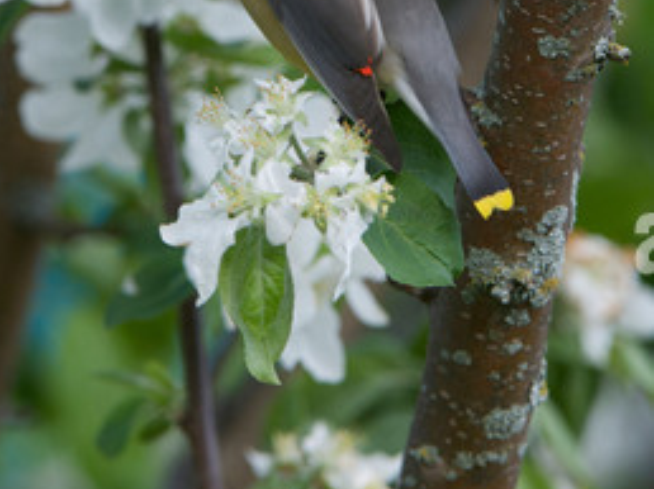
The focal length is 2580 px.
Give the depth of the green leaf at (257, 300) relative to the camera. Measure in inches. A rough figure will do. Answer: 24
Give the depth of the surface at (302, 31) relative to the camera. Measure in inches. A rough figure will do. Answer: 26
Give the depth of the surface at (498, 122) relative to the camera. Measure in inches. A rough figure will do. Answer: 25
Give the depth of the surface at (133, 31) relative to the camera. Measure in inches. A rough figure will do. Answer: 31
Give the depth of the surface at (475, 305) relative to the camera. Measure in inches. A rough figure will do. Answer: 25
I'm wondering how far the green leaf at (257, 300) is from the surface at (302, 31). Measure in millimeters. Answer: 84
